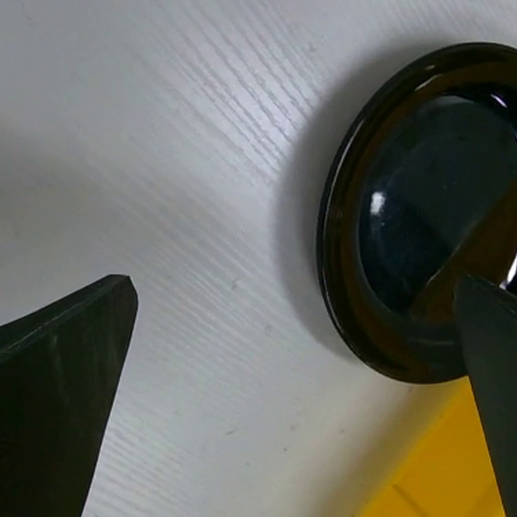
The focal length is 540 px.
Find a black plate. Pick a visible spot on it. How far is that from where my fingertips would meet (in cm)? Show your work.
Where the fingertips would meet: pixel (291, 285), depth ≈ 14.9 cm
Black plate: pixel (457, 177), depth ≈ 23.6 cm
Ahead = object depth - fingertip depth = 23.6 - 14.9 = 8.7 cm
Right of the fingertips ≈ 6.9 cm
Down from the fingertips ≈ -3.8 cm
Distance = sqrt(ahead^2 + right^2 + down^2) = sqrt(8.7^2 + 6.9^2 + (-3.8)^2) = 11.7 cm
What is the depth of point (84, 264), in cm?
17.7
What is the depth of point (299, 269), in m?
0.22
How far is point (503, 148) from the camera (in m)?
0.24
